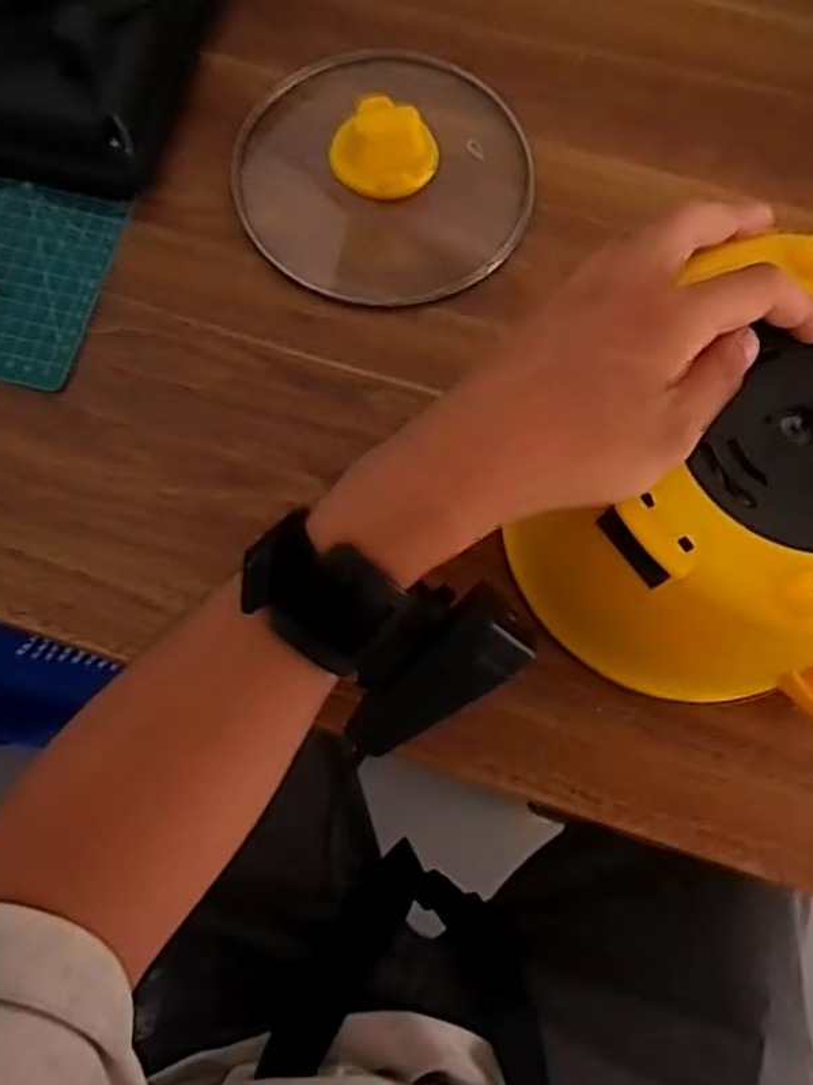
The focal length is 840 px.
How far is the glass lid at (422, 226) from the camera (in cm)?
44.1
